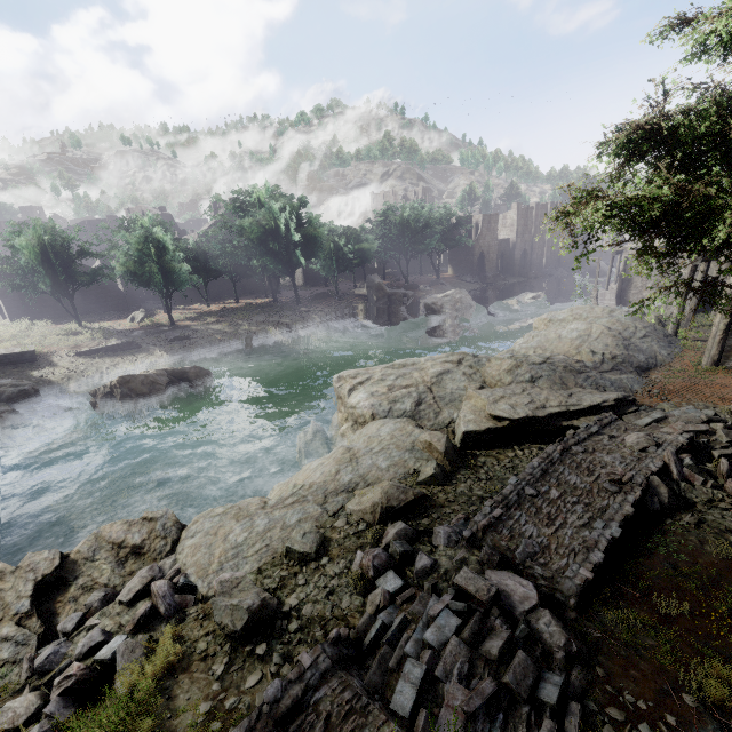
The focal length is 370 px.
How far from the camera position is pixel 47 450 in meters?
16.4

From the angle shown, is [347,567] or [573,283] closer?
[347,567]

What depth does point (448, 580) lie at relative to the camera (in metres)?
6.12

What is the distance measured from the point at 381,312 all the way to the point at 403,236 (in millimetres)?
13709

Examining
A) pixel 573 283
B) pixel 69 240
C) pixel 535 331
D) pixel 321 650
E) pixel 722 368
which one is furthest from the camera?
pixel 573 283

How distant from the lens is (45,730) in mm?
4914

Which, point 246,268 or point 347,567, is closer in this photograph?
point 347,567

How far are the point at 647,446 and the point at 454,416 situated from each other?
5.87 metres

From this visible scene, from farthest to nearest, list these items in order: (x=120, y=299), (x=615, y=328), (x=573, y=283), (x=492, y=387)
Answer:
(x=573, y=283), (x=120, y=299), (x=615, y=328), (x=492, y=387)

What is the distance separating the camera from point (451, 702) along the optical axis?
418 cm

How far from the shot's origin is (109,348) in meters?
26.3

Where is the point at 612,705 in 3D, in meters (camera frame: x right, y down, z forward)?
(2.93, 4.03, 4.35)

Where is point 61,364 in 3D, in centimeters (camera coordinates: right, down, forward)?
(-1999, -11, 2400)

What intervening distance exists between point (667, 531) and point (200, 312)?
3899 centimetres

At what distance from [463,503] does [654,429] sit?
6.56 meters

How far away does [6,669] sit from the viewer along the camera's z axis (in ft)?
21.8

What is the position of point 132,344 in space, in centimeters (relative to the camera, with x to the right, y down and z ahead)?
(-1740, -157, 2723)

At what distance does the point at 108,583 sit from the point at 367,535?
579 cm

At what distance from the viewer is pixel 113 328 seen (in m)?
31.1

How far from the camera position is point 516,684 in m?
4.29

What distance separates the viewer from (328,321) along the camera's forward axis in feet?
124

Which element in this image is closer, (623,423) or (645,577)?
(645,577)

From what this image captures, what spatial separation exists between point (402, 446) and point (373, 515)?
3.19 m
